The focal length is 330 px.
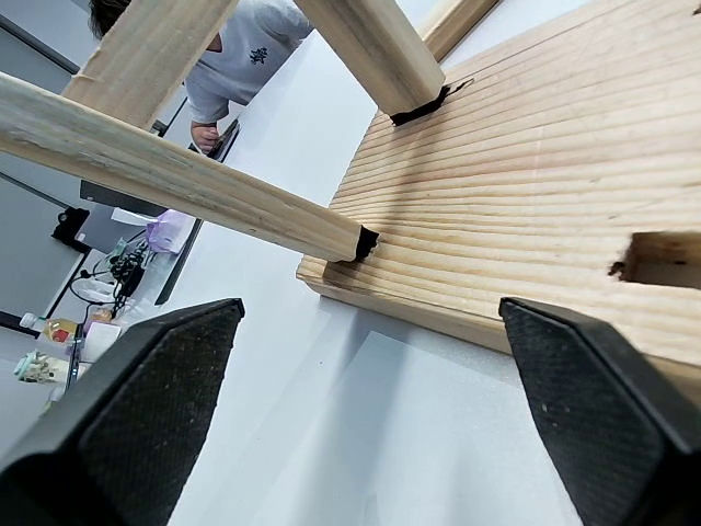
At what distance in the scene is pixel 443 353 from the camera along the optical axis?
138 millimetres

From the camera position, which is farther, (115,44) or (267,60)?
(267,60)

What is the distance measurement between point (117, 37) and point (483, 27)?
0.227 metres

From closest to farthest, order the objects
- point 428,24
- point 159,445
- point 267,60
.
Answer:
point 159,445
point 428,24
point 267,60

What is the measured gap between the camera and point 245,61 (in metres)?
1.024

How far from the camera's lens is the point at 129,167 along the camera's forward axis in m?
0.113

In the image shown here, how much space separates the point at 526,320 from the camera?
80 mm

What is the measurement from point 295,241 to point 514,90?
0.117 meters

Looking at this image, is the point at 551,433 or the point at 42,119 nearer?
the point at 551,433

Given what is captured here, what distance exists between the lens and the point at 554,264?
0.323 ft

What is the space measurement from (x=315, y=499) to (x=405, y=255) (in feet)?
0.382

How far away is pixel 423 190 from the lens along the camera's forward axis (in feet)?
0.529

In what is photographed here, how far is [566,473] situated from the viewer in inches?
2.71

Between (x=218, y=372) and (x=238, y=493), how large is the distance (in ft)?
0.485

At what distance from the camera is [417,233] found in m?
0.149

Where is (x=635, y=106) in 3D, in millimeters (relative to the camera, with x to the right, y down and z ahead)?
(85, -55, 102)

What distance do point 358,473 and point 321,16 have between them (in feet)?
0.691

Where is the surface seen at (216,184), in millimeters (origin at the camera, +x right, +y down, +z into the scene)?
(-54, -37, 124)

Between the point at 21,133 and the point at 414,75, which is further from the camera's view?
the point at 414,75

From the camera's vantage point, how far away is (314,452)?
0.164m

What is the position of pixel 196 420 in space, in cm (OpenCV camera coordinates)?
(-3.7, 3.1, 7.5)

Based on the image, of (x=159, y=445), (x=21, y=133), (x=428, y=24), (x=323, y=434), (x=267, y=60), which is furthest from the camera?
(x=267, y=60)

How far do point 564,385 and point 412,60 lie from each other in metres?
0.165
